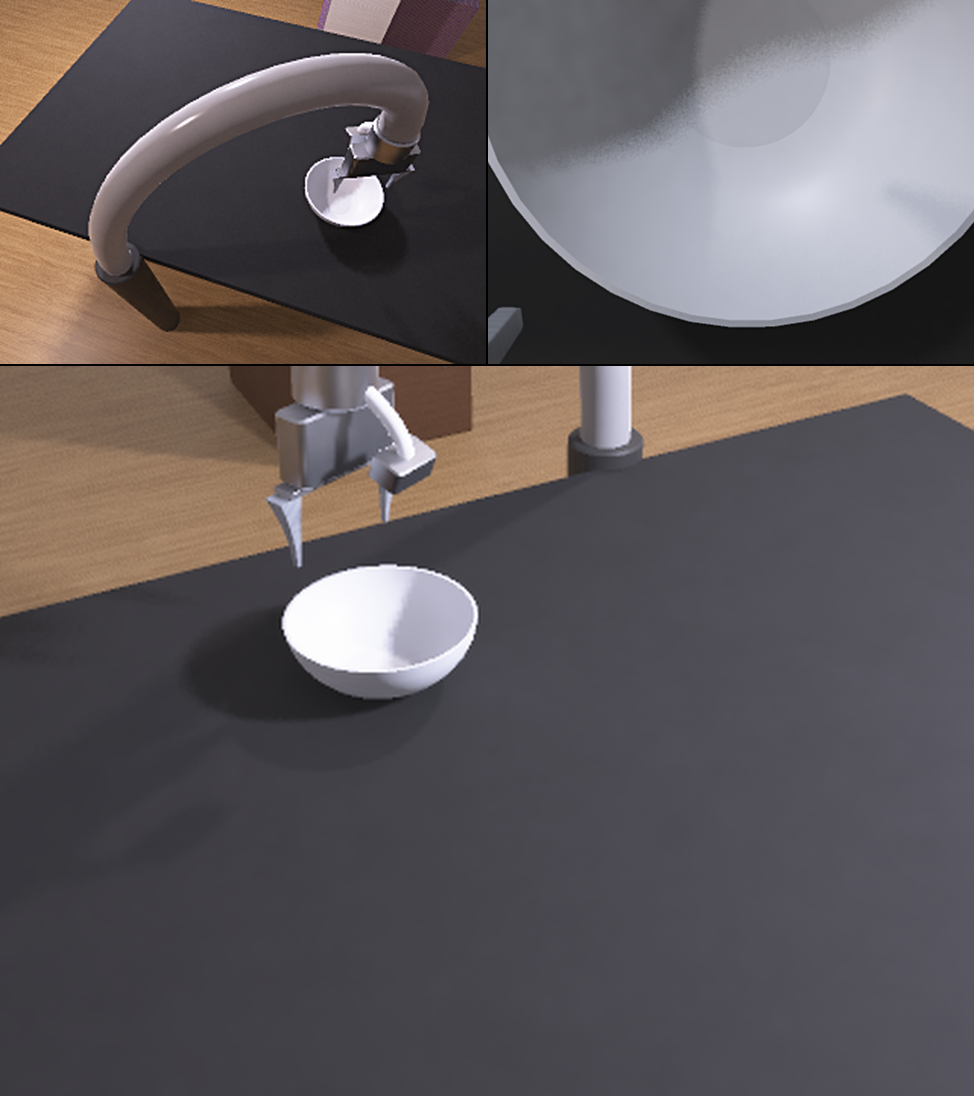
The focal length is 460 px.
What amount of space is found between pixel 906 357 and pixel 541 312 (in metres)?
0.198

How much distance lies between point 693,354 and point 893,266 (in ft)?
0.429

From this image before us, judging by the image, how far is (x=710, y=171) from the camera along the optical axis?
0.677 feet

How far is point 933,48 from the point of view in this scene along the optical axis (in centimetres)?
17.2

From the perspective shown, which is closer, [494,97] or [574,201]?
[494,97]

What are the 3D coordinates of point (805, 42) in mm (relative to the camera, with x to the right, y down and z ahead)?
(31, -57, 190)

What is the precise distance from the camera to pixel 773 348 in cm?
25.0

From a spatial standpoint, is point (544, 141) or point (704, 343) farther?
point (704, 343)

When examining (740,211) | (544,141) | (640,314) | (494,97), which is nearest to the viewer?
(494,97)

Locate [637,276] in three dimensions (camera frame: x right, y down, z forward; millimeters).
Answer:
(-35, 35, 172)

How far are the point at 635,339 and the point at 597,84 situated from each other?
0.139m

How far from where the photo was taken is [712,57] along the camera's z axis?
0.628 feet

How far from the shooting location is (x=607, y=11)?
0.175m

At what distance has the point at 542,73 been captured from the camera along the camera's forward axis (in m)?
0.165

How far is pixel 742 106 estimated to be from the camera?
19.9 centimetres

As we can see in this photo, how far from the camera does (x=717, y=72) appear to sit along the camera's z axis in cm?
19.3

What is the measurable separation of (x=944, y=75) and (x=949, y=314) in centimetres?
13.7

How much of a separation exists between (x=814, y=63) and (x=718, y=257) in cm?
9.0

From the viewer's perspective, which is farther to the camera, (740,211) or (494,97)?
(740,211)

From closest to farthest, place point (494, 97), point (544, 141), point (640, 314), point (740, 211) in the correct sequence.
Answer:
point (494, 97), point (544, 141), point (740, 211), point (640, 314)

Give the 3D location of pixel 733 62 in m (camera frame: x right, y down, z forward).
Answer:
(0.001, -0.050, 0.192)

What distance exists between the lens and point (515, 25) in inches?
5.90

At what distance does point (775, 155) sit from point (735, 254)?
0.157 feet
